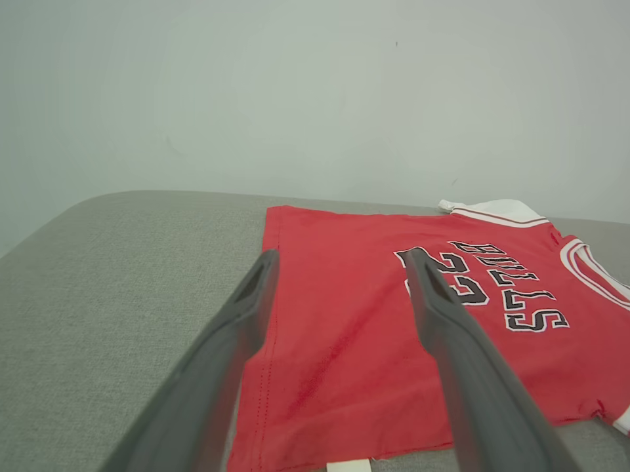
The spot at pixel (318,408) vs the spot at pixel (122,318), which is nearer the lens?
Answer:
spot at pixel (318,408)
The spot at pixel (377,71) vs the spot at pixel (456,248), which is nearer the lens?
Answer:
spot at pixel (456,248)
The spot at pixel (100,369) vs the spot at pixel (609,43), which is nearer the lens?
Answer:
spot at pixel (100,369)
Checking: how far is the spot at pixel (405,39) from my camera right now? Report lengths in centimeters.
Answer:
52.5
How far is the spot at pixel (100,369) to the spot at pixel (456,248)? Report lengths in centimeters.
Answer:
35.2
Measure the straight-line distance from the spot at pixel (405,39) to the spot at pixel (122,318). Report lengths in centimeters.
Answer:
57.2
